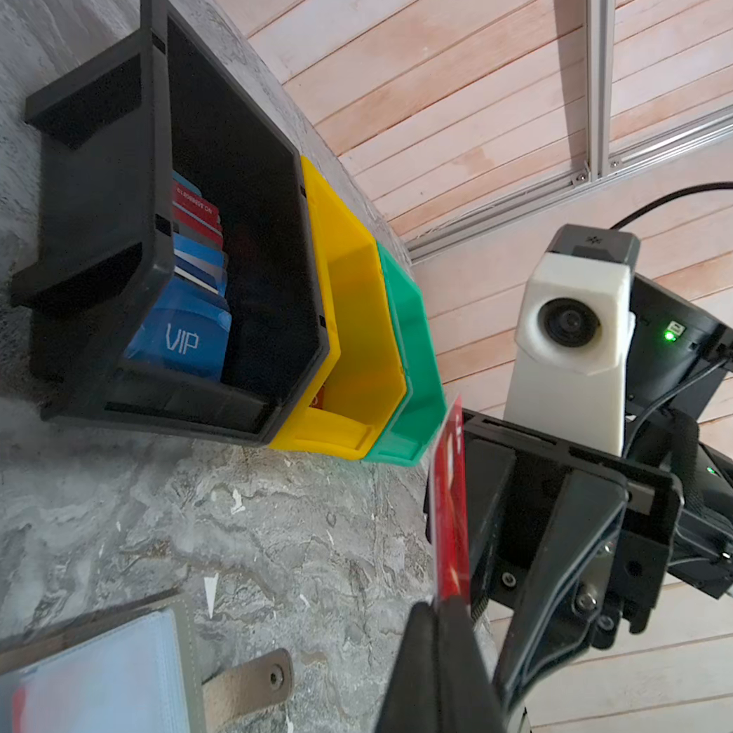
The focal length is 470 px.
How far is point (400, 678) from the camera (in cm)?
7.2
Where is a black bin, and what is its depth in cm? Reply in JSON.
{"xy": [148, 112], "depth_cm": 19.2}
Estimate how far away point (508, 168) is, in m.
0.833
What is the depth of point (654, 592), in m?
0.187
